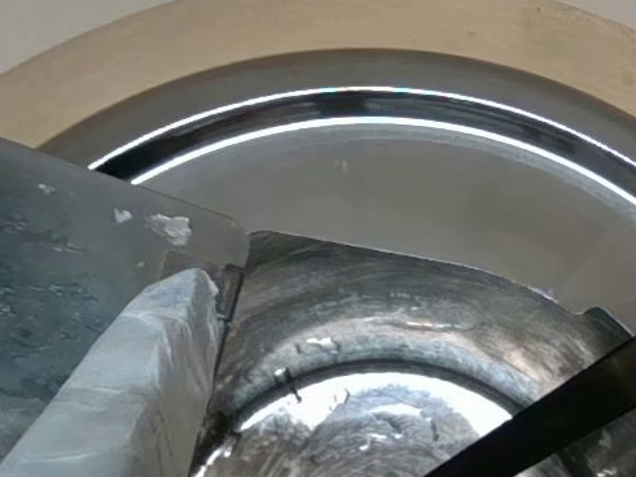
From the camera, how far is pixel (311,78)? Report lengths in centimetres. That's 20.8 centimetres.
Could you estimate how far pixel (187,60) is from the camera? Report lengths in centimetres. Somewhere near 21.1 centimetres.
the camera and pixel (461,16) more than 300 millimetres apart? No
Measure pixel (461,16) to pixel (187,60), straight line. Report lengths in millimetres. About 68 millimetres.
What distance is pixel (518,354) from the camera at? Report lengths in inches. 7.1 inches or so.
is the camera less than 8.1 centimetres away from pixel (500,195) No
